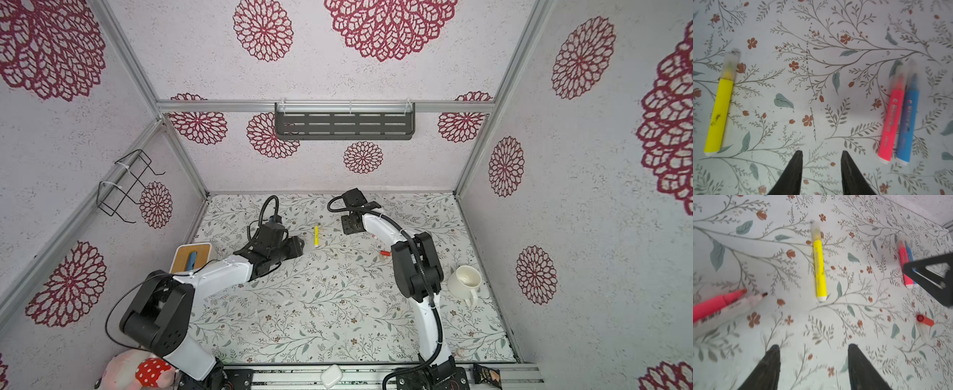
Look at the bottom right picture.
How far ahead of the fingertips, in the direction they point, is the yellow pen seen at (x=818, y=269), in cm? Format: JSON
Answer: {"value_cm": 14.1}
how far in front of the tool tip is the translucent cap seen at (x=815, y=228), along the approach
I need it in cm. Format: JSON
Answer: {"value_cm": 20.2}
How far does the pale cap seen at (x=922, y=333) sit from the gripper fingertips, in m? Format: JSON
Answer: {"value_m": 0.329}
